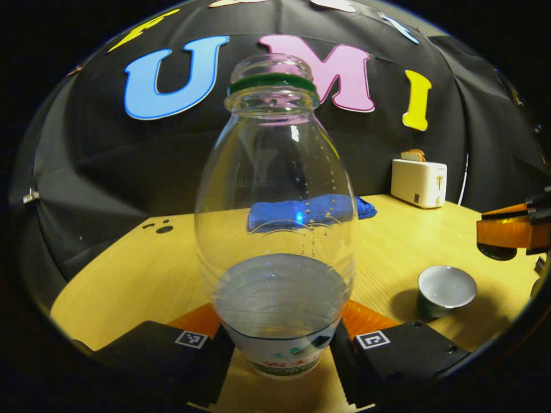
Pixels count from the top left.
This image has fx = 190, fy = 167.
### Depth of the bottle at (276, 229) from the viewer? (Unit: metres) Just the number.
0.078

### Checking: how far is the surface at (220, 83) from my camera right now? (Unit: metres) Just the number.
0.365

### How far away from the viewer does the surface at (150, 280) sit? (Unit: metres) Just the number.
0.228

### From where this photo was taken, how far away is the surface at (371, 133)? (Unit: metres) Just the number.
0.502

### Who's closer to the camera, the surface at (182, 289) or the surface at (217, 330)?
surface at (217, 330)

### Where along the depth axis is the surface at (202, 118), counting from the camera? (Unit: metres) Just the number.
0.408

